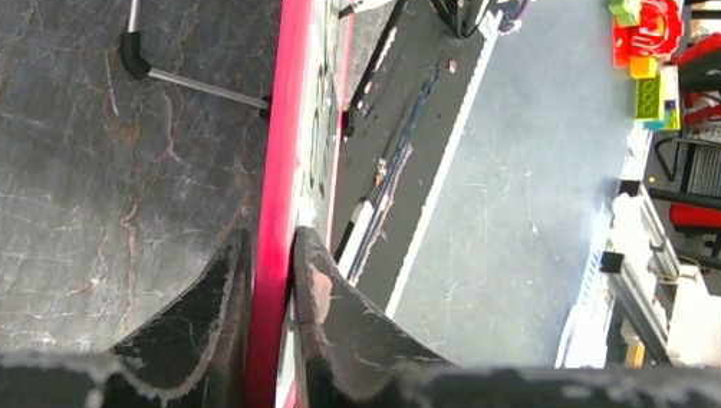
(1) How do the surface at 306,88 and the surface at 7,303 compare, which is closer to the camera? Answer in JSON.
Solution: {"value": "surface at 306,88"}
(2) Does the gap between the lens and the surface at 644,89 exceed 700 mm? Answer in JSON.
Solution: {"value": true}
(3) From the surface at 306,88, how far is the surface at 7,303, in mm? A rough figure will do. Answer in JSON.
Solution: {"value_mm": 230}
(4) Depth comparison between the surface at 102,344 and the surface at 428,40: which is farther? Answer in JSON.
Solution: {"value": "surface at 428,40"}
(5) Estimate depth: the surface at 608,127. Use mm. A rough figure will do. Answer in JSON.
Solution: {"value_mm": 868}
